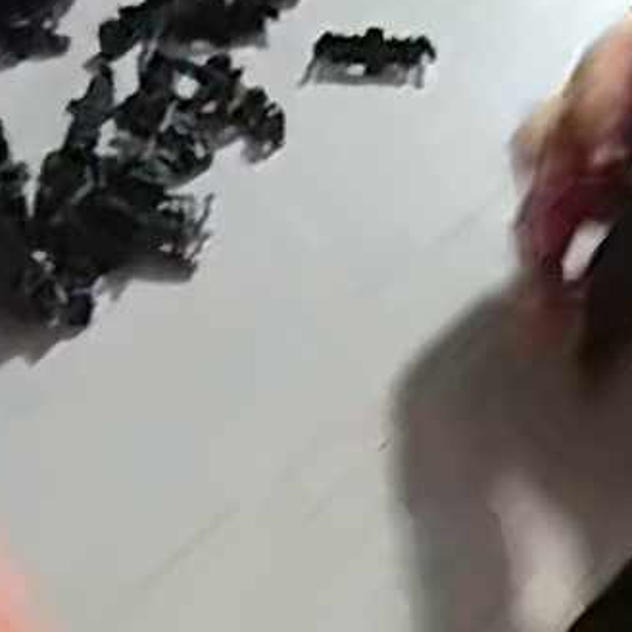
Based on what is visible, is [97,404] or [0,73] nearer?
[97,404]

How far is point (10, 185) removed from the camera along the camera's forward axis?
0.34m

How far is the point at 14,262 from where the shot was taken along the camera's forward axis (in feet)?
1.08

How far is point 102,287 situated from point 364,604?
4.56 inches

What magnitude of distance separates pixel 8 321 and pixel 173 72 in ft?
0.29

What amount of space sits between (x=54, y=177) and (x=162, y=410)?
2.86 inches

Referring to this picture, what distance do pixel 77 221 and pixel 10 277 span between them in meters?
0.02

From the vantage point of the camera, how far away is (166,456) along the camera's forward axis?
330 millimetres

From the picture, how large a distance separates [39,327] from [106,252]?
2.8cm

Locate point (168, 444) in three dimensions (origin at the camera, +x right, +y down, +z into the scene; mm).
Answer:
(-41, 36, 331)

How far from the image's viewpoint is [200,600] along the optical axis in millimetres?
325

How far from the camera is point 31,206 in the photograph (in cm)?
33.6

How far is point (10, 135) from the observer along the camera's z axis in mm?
346

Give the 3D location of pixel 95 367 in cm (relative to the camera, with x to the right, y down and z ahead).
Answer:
(-6.0, 1.4, 32.4)

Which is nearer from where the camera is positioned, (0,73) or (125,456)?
(125,456)

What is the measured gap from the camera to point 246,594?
0.33 metres

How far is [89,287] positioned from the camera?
1.075 feet

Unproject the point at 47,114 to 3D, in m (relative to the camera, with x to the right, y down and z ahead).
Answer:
(-0.078, -0.058, 0.348)

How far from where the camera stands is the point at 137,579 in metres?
0.32
